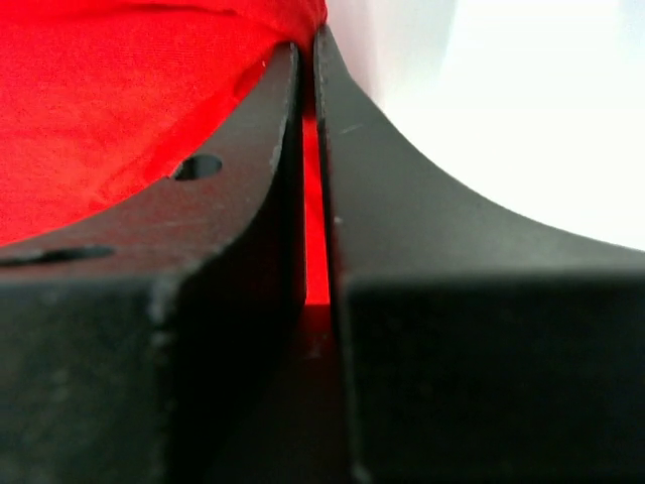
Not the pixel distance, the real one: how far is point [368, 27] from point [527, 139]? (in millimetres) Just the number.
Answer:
98
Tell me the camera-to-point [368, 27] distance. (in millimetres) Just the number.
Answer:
202
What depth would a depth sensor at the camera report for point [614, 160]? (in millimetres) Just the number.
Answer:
162
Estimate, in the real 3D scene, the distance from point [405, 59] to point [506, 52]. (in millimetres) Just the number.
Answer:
46
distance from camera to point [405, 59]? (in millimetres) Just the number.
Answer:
195
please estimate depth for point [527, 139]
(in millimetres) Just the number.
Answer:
174
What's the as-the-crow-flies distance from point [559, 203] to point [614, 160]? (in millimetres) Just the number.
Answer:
27
